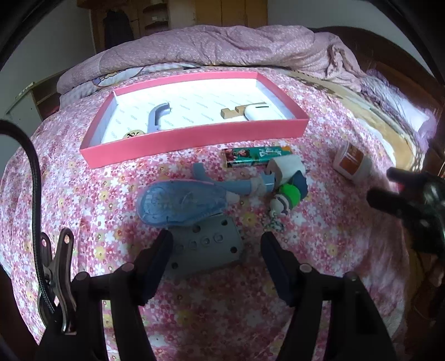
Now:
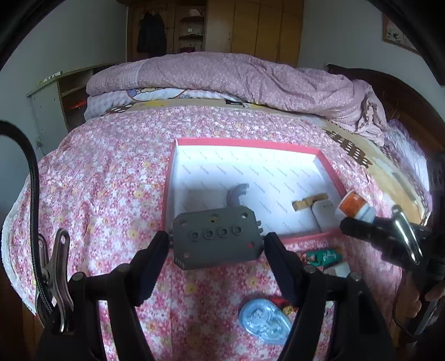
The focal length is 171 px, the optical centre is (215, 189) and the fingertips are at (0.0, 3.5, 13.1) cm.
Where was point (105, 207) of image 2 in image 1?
[58, 156]
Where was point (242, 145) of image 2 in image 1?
[173, 82]
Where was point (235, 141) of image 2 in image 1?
[165, 80]
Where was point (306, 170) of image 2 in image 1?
[245, 92]
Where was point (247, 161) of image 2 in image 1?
[179, 94]
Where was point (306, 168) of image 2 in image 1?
[246, 90]
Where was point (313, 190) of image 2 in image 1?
[251, 103]
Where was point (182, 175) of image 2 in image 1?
[116, 115]
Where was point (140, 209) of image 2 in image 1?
[80, 146]
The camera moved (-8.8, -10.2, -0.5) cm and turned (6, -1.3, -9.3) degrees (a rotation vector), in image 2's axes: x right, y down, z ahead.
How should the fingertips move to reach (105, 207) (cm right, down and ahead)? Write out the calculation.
Same point in image 1: (58, 156)
Lens distortion: too large to triangulate
Depth by eye: about 20.5 cm
Right of the camera: about -15.5 cm
Down from the camera: about 2.6 cm
Offset = (right, down, depth) - fingertips = (-15.5, 2.6, 20.5) - (0.0, 3.5, 13.1) = (-15.5, -0.9, 7.4) cm
Would closing now pinch that exact spot? no
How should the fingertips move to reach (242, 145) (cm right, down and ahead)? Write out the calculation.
Same point in image 1: (173, 82)
Lens distortion: too large to triangulate
Depth by eye: about 28.3 cm
Right of the camera: about 4.7 cm
Down from the camera: about -7.6 cm
Offset = (right, down, depth) - fingertips = (4.7, -7.6, 28.3) - (0.0, 3.5, 13.1) = (4.7, -11.1, 15.2) cm
Would closing now pinch that exact spot? no
